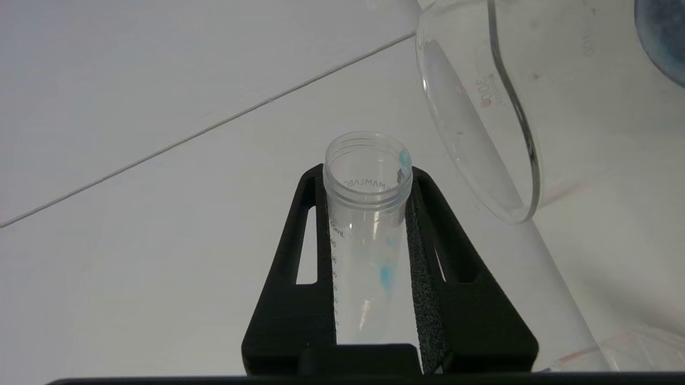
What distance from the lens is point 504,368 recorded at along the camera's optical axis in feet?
0.21

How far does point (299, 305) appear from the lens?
0.243 ft

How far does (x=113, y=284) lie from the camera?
16.79 inches

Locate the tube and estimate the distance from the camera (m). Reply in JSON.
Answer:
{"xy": [368, 229], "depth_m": 0.121}

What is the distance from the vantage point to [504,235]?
379 millimetres

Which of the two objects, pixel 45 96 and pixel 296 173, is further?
pixel 45 96

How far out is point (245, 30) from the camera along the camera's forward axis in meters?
0.45

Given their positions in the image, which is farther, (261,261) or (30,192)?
(30,192)

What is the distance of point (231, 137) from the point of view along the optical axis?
43.1 centimetres

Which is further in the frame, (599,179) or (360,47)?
(360,47)

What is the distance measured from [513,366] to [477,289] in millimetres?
16

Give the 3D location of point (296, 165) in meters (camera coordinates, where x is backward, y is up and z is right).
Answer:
(-0.416, 0.030, -0.051)

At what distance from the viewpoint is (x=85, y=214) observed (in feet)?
1.45

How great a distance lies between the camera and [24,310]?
0.44 metres

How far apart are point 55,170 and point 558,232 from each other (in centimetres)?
61.2

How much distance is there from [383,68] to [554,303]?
32.6cm

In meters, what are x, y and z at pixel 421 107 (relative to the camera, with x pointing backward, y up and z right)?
(-0.410, 0.098, 0.098)

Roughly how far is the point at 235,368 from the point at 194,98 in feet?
1.09
